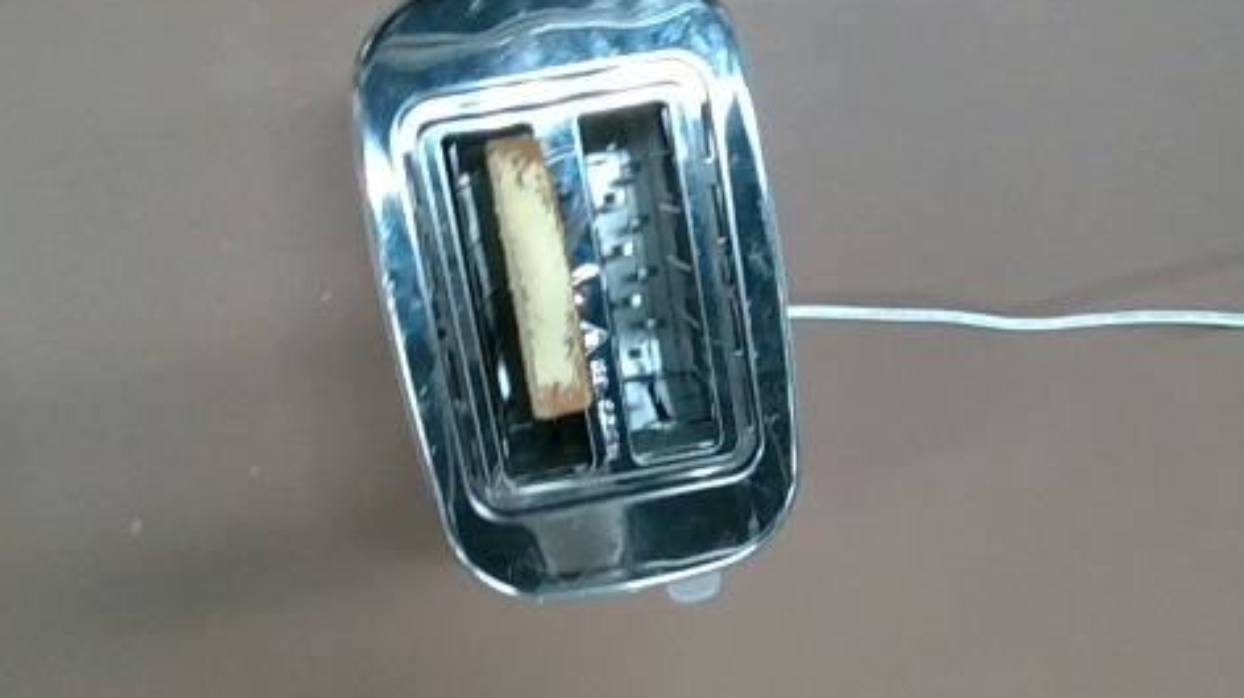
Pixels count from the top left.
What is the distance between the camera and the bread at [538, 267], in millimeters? Its depth is about 385 millimeters.
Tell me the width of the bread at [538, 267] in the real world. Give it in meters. About 0.024 meters, judging by the image.
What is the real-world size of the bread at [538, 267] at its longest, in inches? 4.2 inches, roughly.
